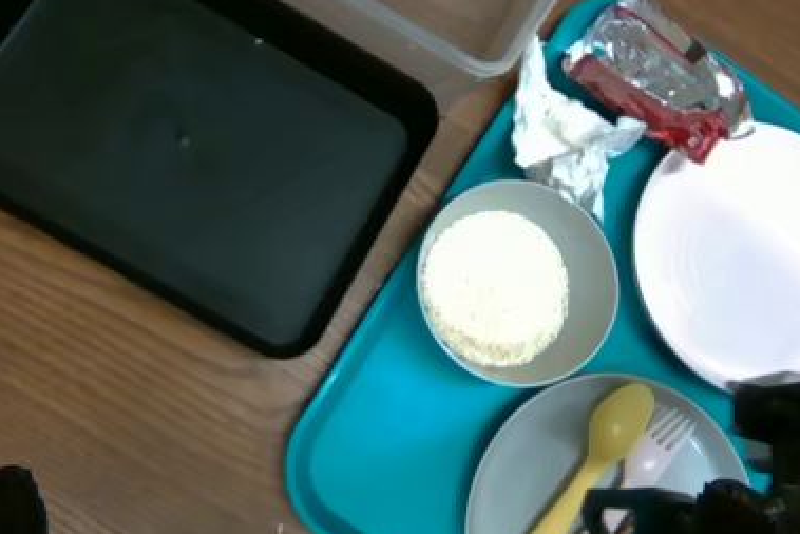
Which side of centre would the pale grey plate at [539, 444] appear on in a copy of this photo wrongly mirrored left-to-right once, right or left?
left

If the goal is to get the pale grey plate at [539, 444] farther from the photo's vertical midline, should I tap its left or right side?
left

